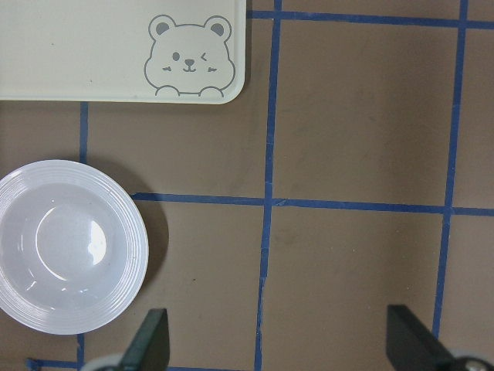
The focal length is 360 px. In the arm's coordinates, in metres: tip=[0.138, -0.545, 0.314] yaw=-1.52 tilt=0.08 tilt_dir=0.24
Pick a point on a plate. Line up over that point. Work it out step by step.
Plate: at (74, 237)
Where the gripper would land: (262, 225)
Error right in the picture ≈ -0.251 m
Error up in the picture ≈ -0.014 m
Picture right, in the arm's axes = (cos(yaw), sin(yaw)) = (cos(-1.52), sin(-1.52)) = (0.051, -0.999)
Picture up, in the arm's axes = (-sin(yaw), cos(yaw)) = (0.999, 0.051)
Move = error right * picture right + error up * picture up = -0.251 * (0.051, -0.999) + (-0.014) * (0.999, 0.051) = (-0.027, 0.250) m
Goal = tip + move = (0.138, -0.545) + (-0.027, 0.250) = (0.111, -0.295) m
Length of the move = sqrt((-0.027)^2 + 0.250^2) = 0.251 m
Lined up to begin with (within 0.02 m)? 0.251 >= 0.02, so no
